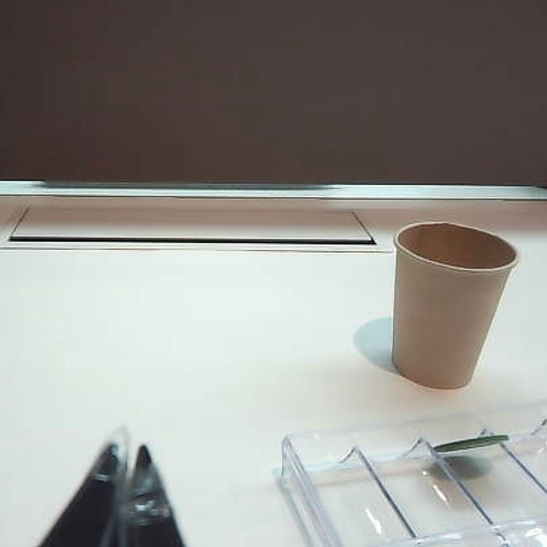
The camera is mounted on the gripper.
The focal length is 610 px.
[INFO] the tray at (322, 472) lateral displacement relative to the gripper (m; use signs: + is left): -0.081
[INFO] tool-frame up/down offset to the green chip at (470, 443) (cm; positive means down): 17.4
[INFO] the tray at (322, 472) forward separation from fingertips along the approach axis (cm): 15.9
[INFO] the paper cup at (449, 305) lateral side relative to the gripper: right
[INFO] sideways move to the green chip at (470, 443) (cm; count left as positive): -15.5
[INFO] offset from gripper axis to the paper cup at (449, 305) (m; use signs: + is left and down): -0.166, 0.143
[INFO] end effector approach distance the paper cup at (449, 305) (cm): 23.7
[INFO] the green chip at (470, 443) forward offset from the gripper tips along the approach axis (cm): 16.0
